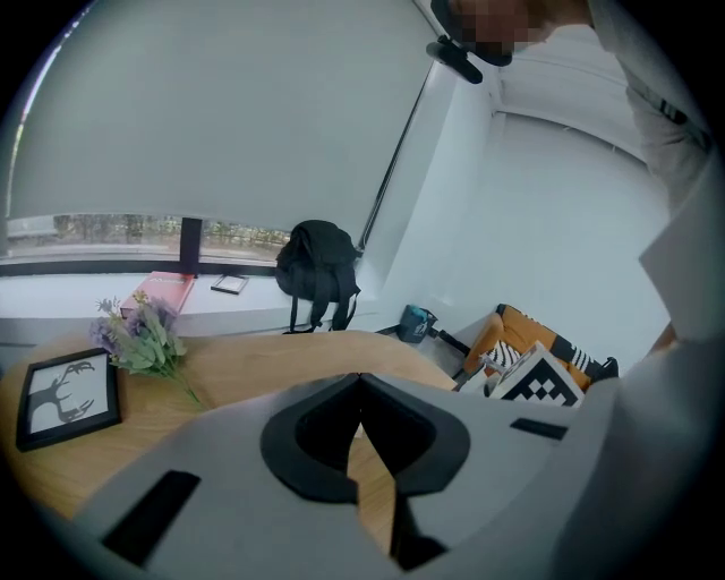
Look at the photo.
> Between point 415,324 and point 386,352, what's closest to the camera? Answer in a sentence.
Point 386,352 is the nearer one.
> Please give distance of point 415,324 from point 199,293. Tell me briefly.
roughly 1.38 m
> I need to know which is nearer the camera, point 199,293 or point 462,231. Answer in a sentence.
Point 199,293 is nearer the lens.
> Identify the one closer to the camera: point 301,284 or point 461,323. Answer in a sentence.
Point 301,284 is nearer the lens.
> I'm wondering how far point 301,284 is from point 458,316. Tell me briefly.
About 1.58 m apart.
